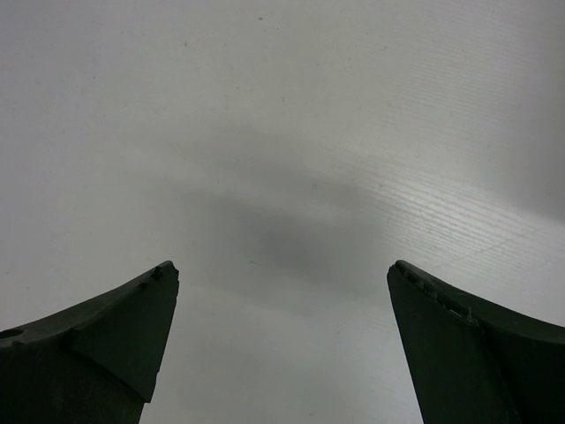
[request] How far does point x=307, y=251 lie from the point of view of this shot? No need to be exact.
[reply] About 307 mm
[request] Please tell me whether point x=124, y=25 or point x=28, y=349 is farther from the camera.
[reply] Point x=124, y=25
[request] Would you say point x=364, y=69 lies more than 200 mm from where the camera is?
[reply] Yes
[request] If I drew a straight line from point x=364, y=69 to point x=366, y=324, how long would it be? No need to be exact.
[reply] About 217 mm
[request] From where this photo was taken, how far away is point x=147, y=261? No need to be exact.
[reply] About 337 mm
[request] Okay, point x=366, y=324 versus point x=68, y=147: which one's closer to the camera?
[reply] Point x=366, y=324
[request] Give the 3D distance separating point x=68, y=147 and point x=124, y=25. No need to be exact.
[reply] About 133 mm
